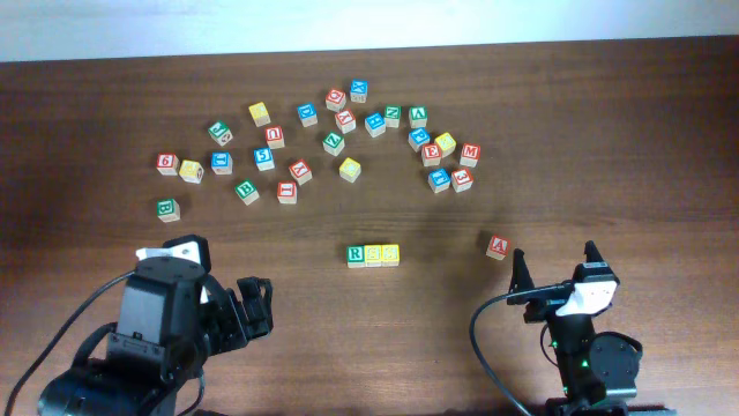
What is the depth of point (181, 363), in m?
0.471
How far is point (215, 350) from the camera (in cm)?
56.7
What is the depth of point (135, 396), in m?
0.391
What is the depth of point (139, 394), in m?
0.393
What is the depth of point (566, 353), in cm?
68.2
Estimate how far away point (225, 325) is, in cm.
56.0
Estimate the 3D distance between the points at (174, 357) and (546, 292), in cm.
47.1
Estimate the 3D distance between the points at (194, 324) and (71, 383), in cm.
10.7
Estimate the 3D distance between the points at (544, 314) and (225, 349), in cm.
42.4
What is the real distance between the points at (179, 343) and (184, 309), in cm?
4.9
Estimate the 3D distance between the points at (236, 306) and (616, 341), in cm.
43.1
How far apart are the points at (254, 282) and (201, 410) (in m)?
0.254
